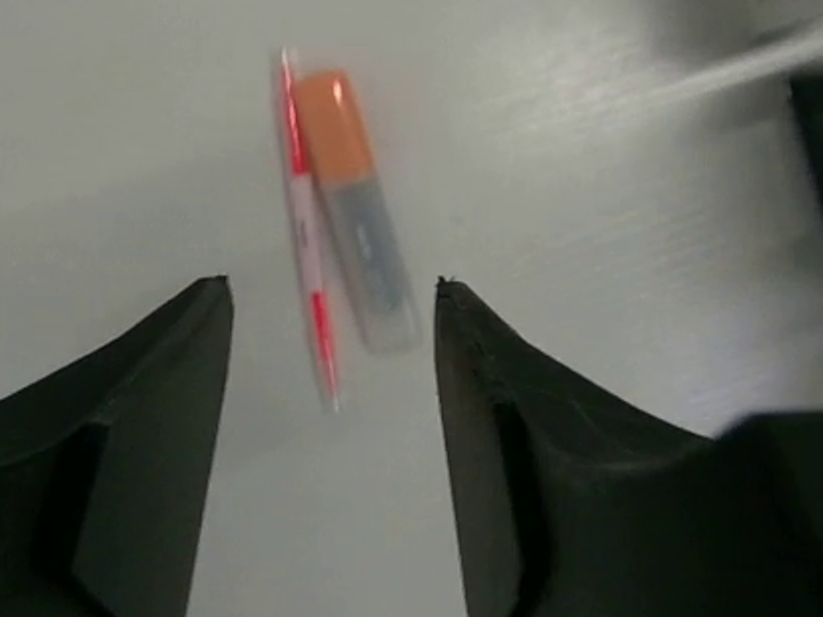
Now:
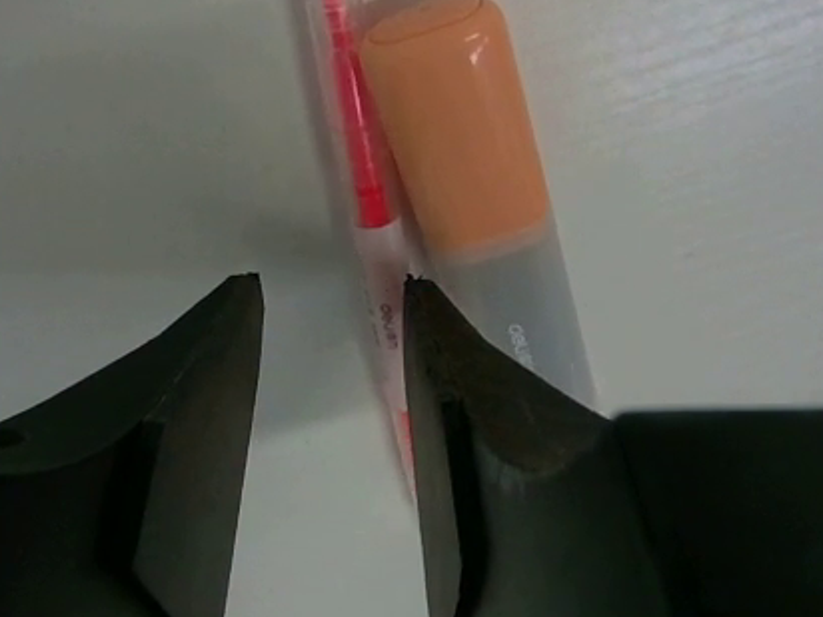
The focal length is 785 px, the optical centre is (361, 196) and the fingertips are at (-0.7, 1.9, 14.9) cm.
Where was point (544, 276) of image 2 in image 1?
[372, 200]
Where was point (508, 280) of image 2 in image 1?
[353, 201]
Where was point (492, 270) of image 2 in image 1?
[345, 194]
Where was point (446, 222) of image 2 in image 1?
[323, 166]
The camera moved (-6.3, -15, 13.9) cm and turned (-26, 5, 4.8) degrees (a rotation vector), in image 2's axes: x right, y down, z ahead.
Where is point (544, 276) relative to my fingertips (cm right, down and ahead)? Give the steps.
In image 1: (372, 200)
Lens distortion: small
Corrected for the turn = (372, 200) rotated by (26, -5, -4.8) degrees = (284, -180)
Shift in y = -180 − 276 = -456 px
Pixels from centre = -180 − 196 = -376 px
Depth = (focal length × move down − pixels from centre × move ahead) ÷ shift = (785 × (-15) − (-376) × 13.9) ÷ (-456) = (-11775 − (-5226.4)) ÷ (-456) = -6548.6 ÷ (-456) = 14.4 cm
Right of the camera = (x − centre x) × depth ÷ focal length = (544 − 361) × 14.4 ÷ 785 = 3.4 cm
Down from the camera = (y − centre y) × depth ÷ focal length = (276 − 196) × 14.4 ÷ 785 = 1.5 cm
Offset = (right, down, depth) − fingertips = (3.4, 1.5, 14.4) − (-0.7, 1.9, 14.9) = (4.1, -0.4, -0.5) cm
Would closing now pinch that exact spot? maybe
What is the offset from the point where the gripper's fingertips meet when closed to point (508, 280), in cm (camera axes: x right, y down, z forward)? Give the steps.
In image 1: (353, 201)
Lens distortion: small
Corrected for the turn = (353, 201) rotated by (26, -5, -4.8) degrees = (263, -178)
Shift in y = -178 − 280 = -458 px
Pixels from centre = -178 − 196 = -374 px
Depth = (focal length × move down − pixels from centre × move ahead) ÷ shift = (785 × (-15) − (-374) × 13.9) ÷ (-458) = (-11775 − (-5198.6)) ÷ (-458) = -6576.4 ÷ (-458) = 14.4 cm
Right of the camera = (x − centre x) × depth ÷ focal length = (508 − 361) × 14.4 ÷ 785 = 2.7 cm
Down from the camera = (y − centre y) × depth ÷ focal length = (280 − 196) × 14.4 ÷ 785 = 1.5 cm
Offset = (right, down, depth) − fingertips = (2.7, 1.5, 14.4) − (-0.7, 1.9, 14.9) = (3.4, -0.4, -0.5) cm
Would closing now pinch that exact spot? maybe
